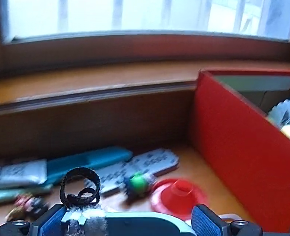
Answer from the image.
the teal case @ (x=88, y=158) camera distance (inches) = 14.4
the small figurine @ (x=27, y=206) depth from viewpoint (inches) = 11.0
the open red box @ (x=245, y=155) depth (inches) = 12.9
